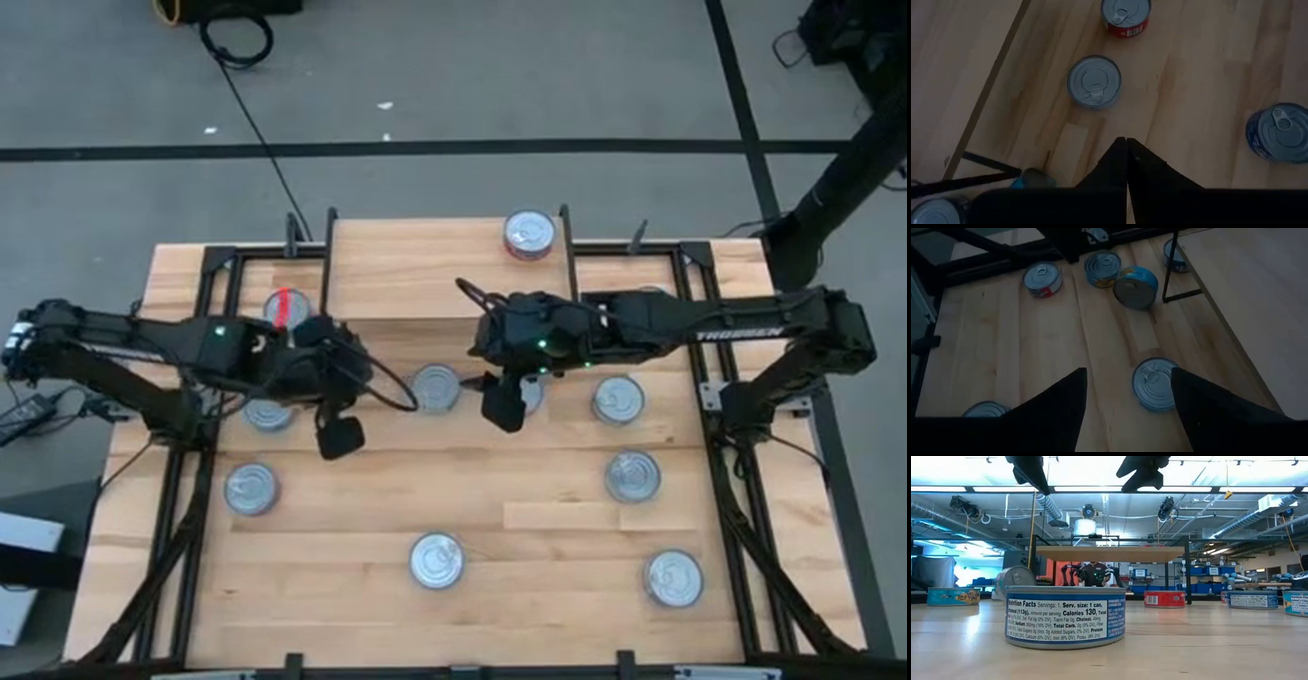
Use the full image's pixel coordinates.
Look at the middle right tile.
Determine whether the teal tin at column 1135, row 287 is positioned to the right of the gripper in the frame. yes
Where does the mid-table tin at column 1155, row 383 sit laterally compared with the fingertips (centimeters)? right by 6.2
In gripper-forward terms, how far away is the mid-table tin at column 1155, row 383 from the tips (centimeters)? Digits only. 18.1
Would a 60 centimeters advance of the TCP along its approach vector fall short of the teal tin at column 1135, row 287? no
